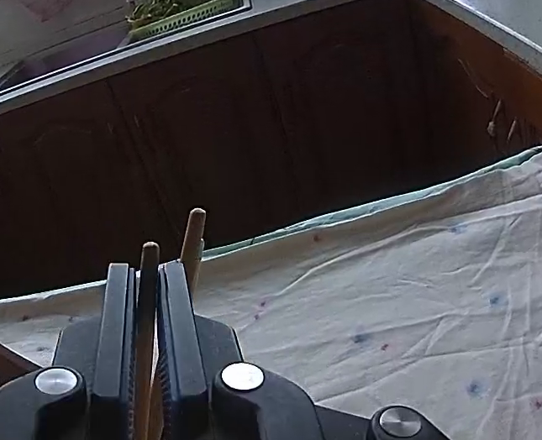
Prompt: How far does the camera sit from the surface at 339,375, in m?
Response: 0.347 m

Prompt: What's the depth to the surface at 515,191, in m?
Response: 0.432 m

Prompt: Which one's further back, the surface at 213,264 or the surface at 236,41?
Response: The surface at 236,41

